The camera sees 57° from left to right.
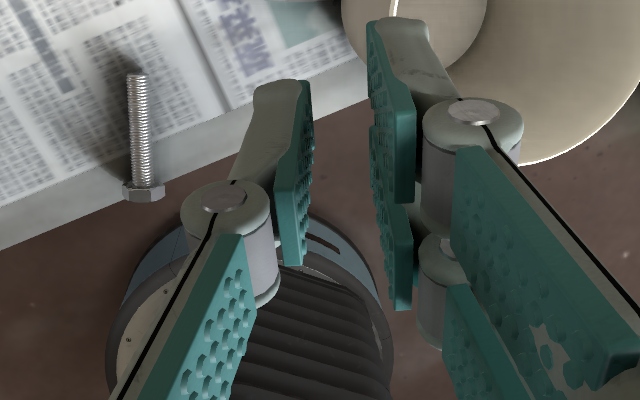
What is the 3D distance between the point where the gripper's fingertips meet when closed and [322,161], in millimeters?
1004

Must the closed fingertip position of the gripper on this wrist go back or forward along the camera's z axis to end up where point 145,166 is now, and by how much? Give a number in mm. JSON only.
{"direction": "forward", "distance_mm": 135}

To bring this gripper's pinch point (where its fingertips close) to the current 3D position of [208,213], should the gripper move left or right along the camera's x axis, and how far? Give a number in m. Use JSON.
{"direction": "left", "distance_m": 0.023}

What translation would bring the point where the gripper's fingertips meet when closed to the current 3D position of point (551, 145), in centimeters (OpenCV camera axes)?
(7.1, -0.6, 6.0)

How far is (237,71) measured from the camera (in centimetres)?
26.4

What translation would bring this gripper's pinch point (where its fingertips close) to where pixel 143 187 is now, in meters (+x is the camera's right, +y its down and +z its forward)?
(-0.086, 0.007, 0.137)

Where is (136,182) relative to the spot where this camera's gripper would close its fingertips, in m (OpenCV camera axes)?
(-0.089, 0.004, 0.137)

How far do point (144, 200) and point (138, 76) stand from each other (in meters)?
0.055

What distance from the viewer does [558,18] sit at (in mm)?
218

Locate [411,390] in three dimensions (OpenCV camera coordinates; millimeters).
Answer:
(215, 448, 1372)

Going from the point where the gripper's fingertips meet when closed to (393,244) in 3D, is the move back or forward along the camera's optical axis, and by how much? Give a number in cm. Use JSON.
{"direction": "back", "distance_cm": 2.2}

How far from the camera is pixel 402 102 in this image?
3.73 inches

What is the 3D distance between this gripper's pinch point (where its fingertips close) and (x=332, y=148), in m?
0.998

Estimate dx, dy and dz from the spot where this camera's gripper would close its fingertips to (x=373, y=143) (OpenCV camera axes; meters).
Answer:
(0.008, -0.001, 0.011)

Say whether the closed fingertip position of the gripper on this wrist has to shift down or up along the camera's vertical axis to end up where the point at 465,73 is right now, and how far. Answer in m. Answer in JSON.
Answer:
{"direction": "up", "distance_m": 0.043}

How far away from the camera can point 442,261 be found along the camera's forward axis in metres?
0.100

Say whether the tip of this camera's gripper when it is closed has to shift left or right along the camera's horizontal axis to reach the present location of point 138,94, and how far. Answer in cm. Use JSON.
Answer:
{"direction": "left", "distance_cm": 8.4}

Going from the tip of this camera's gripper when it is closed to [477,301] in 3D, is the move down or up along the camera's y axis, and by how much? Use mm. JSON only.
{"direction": "down", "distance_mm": 29}
